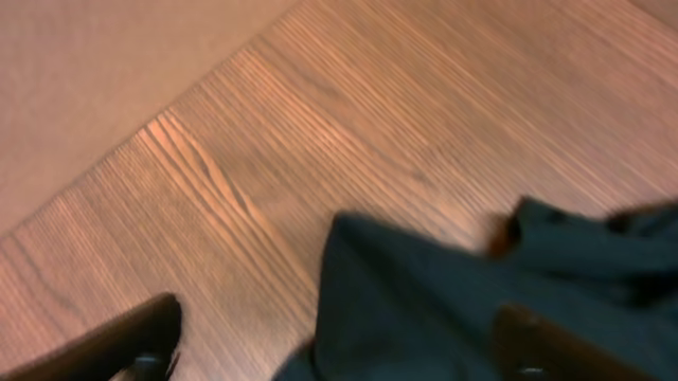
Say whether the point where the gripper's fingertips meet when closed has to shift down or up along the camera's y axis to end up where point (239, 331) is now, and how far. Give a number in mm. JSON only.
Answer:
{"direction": "down", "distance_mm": 75}

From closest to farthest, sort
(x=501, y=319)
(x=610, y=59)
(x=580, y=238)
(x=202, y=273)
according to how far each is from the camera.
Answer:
(x=501, y=319) < (x=580, y=238) < (x=202, y=273) < (x=610, y=59)

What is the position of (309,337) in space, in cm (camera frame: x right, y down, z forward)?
(-2.3, 11.0, 26.1)

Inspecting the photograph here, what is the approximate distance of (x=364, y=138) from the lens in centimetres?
29.8

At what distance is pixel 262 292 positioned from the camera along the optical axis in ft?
0.890

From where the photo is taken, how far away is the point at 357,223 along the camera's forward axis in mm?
277

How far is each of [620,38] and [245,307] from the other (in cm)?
40.0

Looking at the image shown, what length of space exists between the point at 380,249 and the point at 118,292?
0.217m

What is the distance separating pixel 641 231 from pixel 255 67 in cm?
34.6

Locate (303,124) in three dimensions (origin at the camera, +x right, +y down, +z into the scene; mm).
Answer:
(-33, -60, 305)

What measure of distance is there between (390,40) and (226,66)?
0.157 meters

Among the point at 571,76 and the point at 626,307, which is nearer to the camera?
the point at 626,307

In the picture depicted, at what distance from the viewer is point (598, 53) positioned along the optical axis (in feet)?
0.997

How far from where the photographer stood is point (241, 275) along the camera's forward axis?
0.904 ft

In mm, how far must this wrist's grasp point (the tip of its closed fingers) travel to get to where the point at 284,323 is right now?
187

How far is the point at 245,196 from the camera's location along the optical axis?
29.2 cm

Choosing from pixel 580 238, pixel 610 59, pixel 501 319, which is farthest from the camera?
pixel 610 59

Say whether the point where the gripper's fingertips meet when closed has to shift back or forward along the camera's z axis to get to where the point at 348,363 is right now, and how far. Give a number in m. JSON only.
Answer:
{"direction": "forward", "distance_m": 0.152}

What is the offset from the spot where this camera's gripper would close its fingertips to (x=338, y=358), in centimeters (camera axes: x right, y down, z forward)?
(-0.1, 8.8, 15.5)

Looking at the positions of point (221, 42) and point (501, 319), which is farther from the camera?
point (221, 42)

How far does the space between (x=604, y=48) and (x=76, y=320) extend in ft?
1.664

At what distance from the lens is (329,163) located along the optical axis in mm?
294

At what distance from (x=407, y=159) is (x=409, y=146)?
0.46 inches

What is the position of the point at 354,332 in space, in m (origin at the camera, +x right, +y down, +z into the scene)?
(0.010, 0.104, 0.253)

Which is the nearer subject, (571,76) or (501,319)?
(501,319)

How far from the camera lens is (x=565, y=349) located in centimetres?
6.7

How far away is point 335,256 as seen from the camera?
27.4cm
